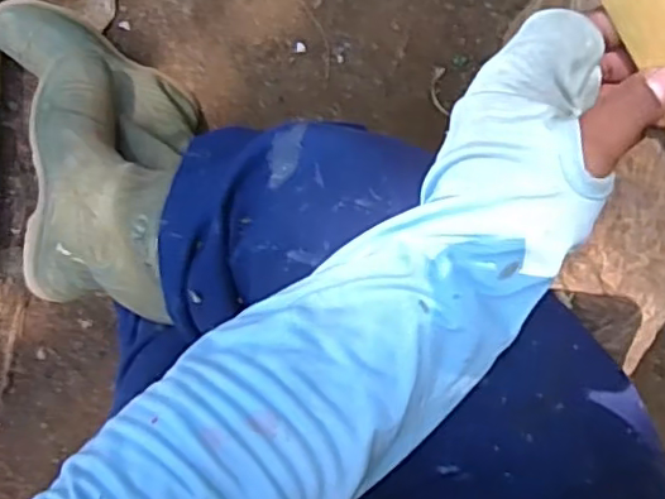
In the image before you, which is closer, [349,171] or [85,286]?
[349,171]

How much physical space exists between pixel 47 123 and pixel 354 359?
23.66 inches

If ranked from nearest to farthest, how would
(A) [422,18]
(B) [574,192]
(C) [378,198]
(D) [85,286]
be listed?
(B) [574,192], (C) [378,198], (D) [85,286], (A) [422,18]

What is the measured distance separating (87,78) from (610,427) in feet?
2.07

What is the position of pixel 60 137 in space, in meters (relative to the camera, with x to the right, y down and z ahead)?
(-0.293, -0.121, 0.784)

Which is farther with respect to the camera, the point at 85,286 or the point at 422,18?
the point at 422,18

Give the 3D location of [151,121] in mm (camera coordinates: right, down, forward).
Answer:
(-219, -154, 883)

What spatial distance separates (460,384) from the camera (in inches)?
13.86

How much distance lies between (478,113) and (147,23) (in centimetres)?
77.9

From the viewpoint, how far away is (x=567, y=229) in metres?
0.32

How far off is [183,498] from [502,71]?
0.736 ft

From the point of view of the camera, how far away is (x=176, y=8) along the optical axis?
3.249ft

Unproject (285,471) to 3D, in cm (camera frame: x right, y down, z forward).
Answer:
(-2.0, 9.1, 30.0)

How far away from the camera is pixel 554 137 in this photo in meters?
0.31

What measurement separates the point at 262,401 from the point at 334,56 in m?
0.74

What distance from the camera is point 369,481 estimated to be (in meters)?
0.35

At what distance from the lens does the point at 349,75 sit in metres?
0.99

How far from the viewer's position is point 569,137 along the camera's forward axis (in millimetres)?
310

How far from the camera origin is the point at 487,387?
0.38 m

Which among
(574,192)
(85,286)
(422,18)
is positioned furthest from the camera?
(422,18)

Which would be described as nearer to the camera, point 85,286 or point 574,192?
point 574,192

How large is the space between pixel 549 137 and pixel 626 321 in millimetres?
166

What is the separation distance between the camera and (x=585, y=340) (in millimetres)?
416
